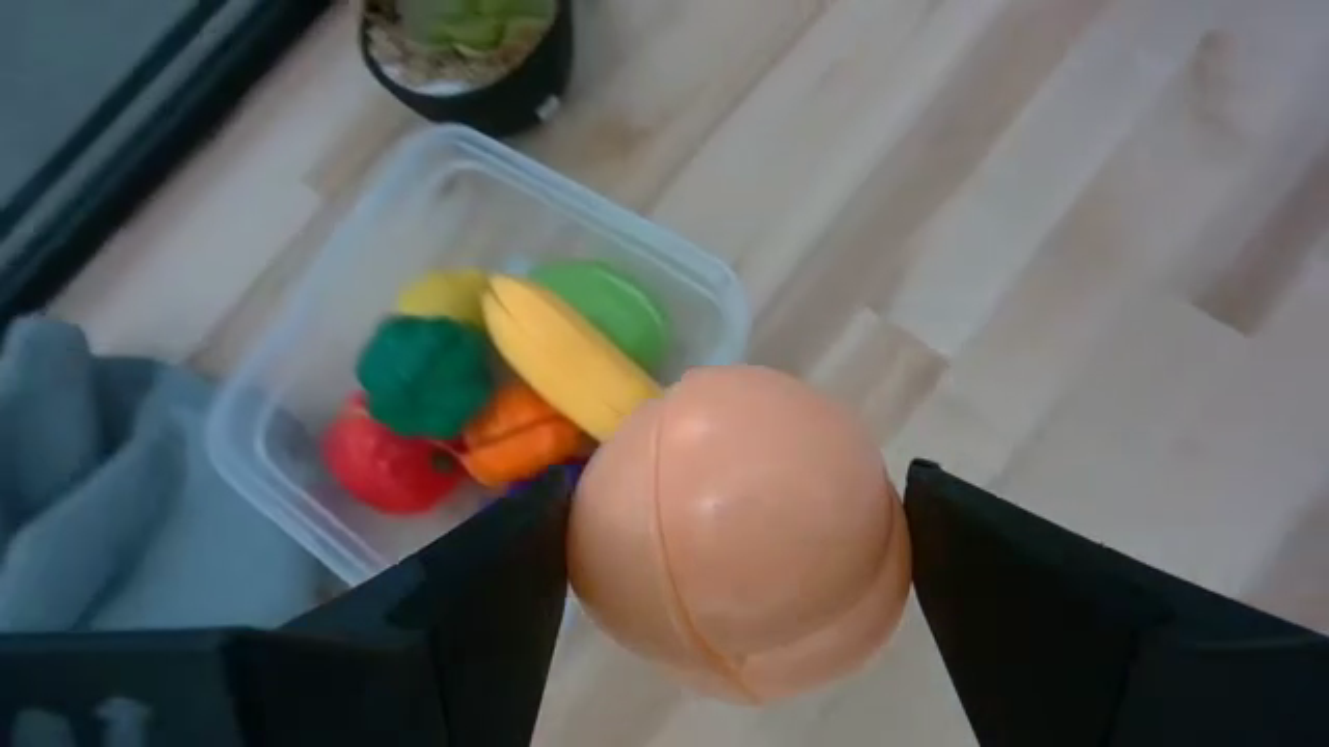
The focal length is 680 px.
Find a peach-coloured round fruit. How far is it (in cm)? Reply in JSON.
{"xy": [740, 536], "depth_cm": 8.8}
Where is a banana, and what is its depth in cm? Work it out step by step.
Pixel: (588, 380)
Edge pixels: (531, 385), (586, 323)
Size in pixels = √((586 − 531)² + (385 − 323)²) = 83 px
Physical size ≈ 3.1 cm
Distance = focal length × physical size ÷ size in pixels = 680 × 3.1 ÷ 83 = 25.4 cm
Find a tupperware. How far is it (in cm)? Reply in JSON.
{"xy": [464, 206], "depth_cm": 34.9}
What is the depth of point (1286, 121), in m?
0.292
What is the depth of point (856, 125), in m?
0.325
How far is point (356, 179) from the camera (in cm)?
36.4
